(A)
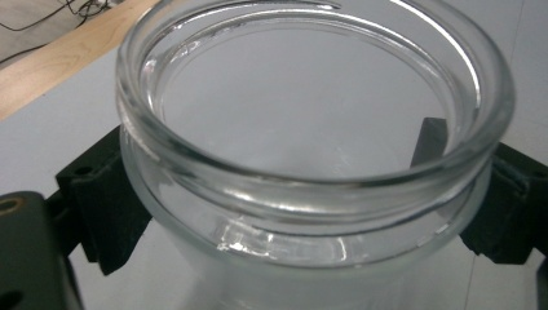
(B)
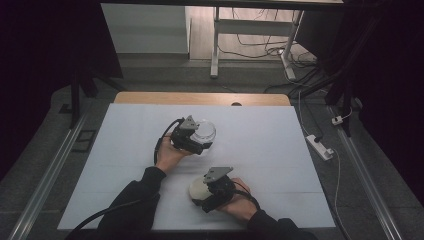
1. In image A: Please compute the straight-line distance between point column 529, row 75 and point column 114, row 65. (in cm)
33.1 centimetres.
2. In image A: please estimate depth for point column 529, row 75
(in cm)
22.0 centimetres.
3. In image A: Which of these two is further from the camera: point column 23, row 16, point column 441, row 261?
Point column 23, row 16.
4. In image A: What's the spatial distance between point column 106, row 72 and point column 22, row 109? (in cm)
6.1 centimetres.
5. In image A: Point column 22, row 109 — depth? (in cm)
19.8 centimetres.
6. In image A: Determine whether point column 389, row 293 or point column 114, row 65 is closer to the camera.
Point column 389, row 293.
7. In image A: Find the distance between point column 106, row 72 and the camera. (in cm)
22.0 centimetres.
